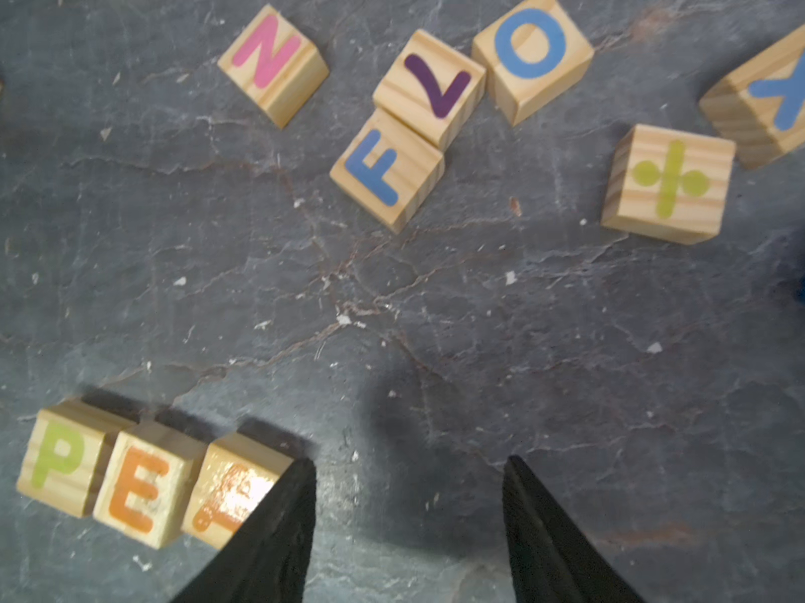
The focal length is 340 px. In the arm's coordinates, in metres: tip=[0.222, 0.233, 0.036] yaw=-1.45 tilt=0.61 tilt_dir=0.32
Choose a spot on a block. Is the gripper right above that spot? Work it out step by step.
Block: at (233, 490)
Where the gripper would land: (423, 452)
Offset right in the image ≈ -0.064 m
Offset up in the image ≈ -0.010 m
Image right, in the arm's axes = (cos(yaw), sin(yaw)) = (cos(-1.45), sin(-1.45)) = (0.121, -0.993)
Image up, in the arm's axes = (-sin(yaw), cos(yaw)) = (0.993, 0.121)
Move = offset right × image right + offset up × image up = -0.064 × (0.121, -0.993) + (-0.010) × (0.993, 0.121) = (-0.018, 0.062) m
Goal = tip + move = (0.222, 0.233) + (-0.018, 0.062) = (0.204, 0.295) m
Distance to move = √((-0.018)² + 0.062²) = 0.065 m
Lined up (within 0.02 m)? 0.065 ≥ 0.02, so no
